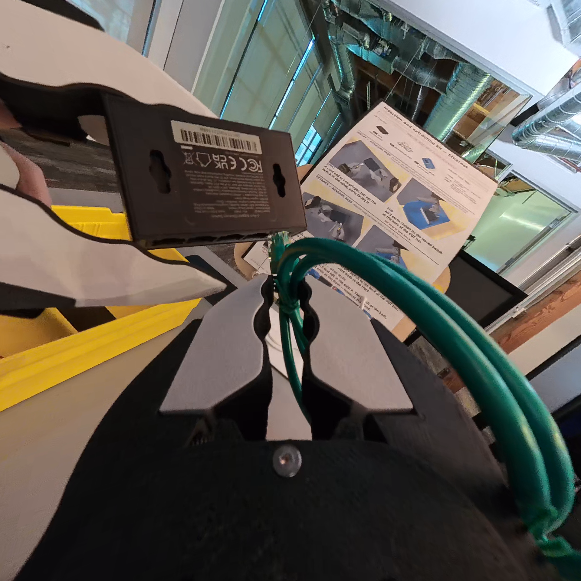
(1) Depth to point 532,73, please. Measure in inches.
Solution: 73.3 in
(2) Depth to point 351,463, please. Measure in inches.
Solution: 2.0 in
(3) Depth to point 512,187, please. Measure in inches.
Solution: 165.7 in
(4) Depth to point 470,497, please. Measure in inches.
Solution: 1.9 in
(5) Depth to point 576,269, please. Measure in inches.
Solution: 86.2 in
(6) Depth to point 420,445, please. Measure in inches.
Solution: 2.2 in
